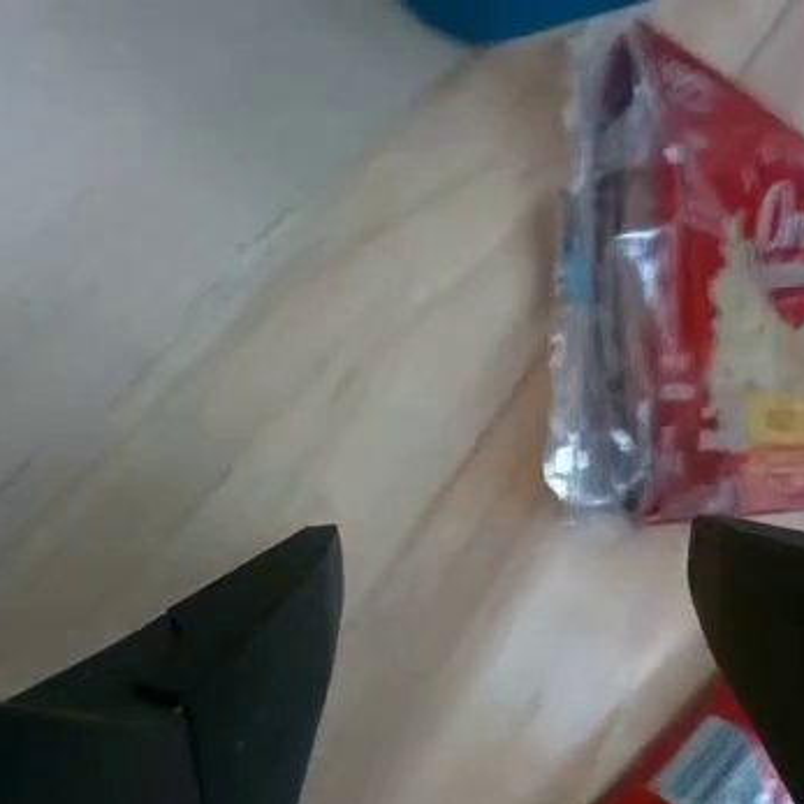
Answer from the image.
For the next grasp on the red popcorn bag @ (703, 786), shift left or shift right? -> Right.
Looking at the wrist camera feed, what's the up/down separation between the red popcorn bag @ (703, 786) and the gripper's pointing line? A rough figure will do. Say it as you would aloud. -> Down: eight centimetres.
